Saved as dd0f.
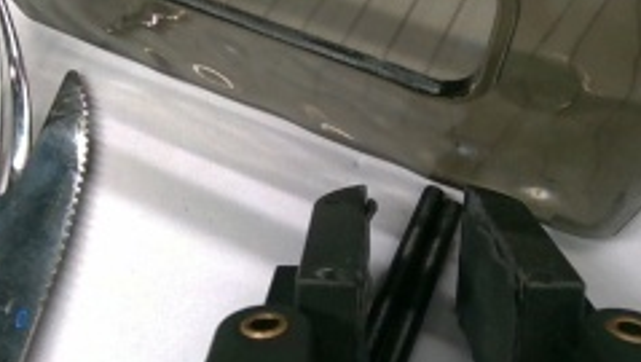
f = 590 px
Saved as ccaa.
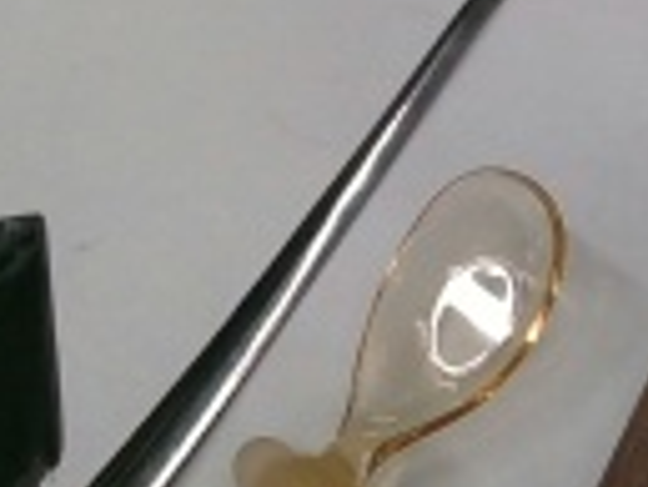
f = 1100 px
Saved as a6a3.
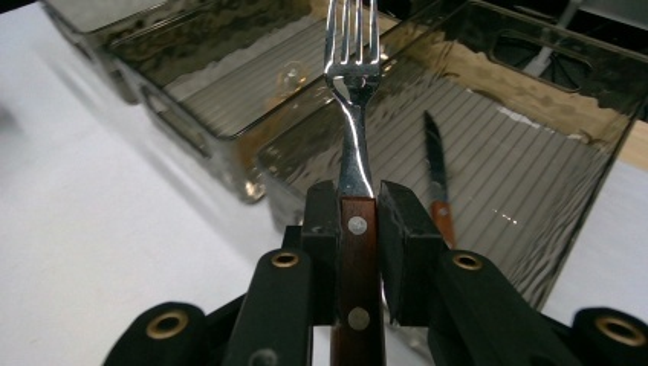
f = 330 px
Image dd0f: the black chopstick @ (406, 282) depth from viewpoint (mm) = 109
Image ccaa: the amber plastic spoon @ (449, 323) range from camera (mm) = 160
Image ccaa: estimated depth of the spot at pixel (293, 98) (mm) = 205
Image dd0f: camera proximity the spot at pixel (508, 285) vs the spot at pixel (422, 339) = spot at pixel (508, 285)
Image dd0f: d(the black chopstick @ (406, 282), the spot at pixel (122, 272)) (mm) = 56
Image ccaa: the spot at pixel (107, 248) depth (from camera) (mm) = 192
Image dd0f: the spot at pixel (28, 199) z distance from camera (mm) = 122
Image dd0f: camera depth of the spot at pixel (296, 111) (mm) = 122
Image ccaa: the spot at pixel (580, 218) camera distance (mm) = 175
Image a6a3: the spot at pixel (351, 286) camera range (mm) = 82
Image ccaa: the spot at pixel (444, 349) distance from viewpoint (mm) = 158
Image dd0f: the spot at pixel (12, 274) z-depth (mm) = 116
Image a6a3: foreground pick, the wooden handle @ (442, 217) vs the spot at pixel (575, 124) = wooden handle @ (442, 217)
